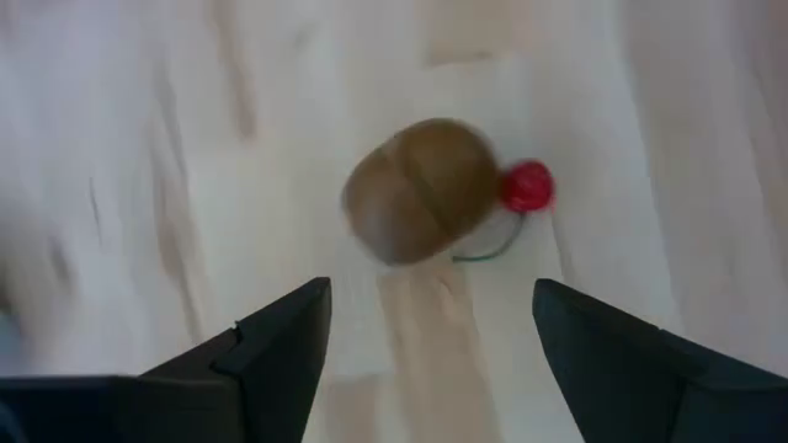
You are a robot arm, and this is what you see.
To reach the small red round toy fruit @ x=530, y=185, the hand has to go right.
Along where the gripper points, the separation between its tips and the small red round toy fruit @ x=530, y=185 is 6.9 cm.
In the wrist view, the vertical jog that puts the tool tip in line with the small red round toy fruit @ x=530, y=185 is 1.4 cm up.
